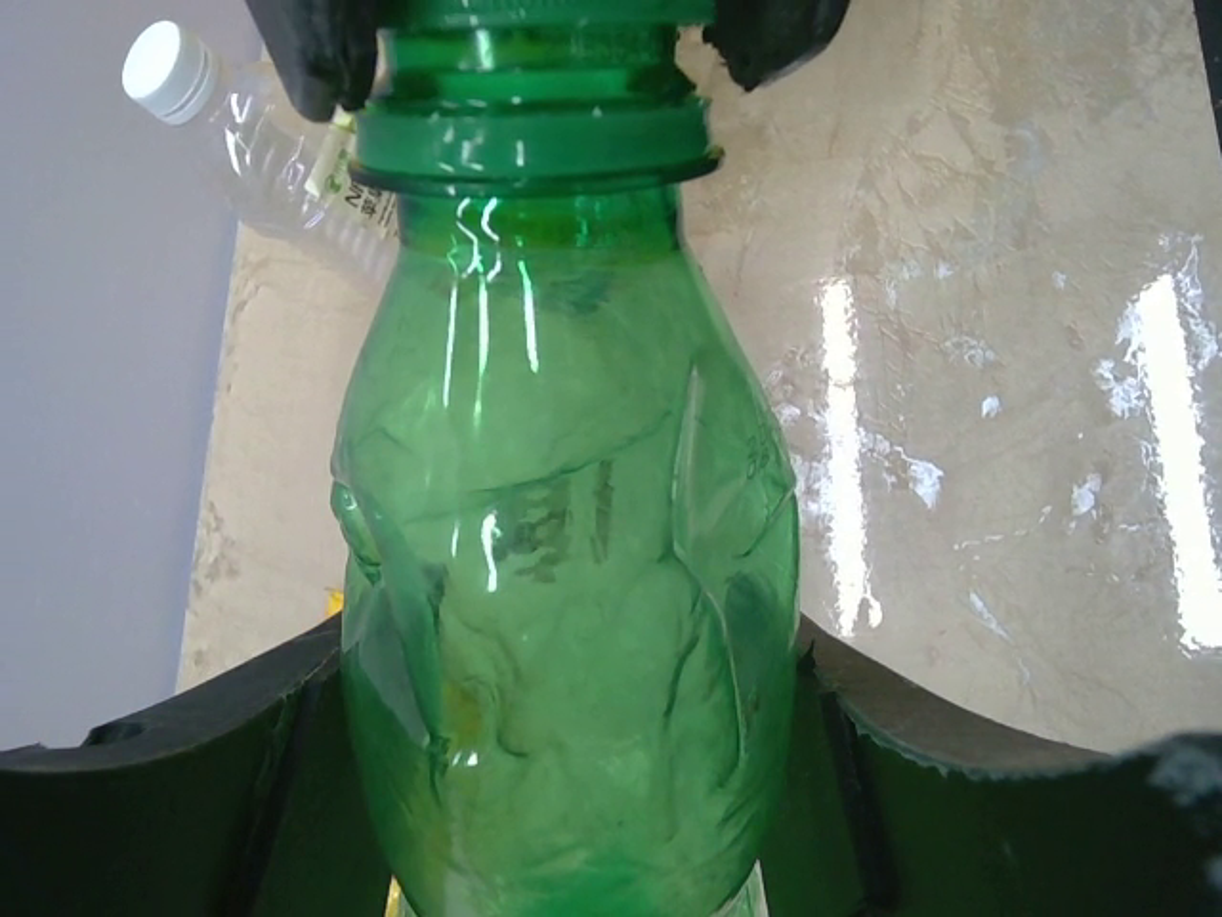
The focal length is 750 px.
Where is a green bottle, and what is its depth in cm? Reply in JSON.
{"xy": [562, 497], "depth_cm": 6.9}
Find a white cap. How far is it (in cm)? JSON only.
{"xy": [172, 67], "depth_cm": 32.7}
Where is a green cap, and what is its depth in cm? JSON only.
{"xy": [527, 96], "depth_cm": 6.5}
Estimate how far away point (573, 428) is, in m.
0.070
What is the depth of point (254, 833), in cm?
7.3
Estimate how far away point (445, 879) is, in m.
0.075
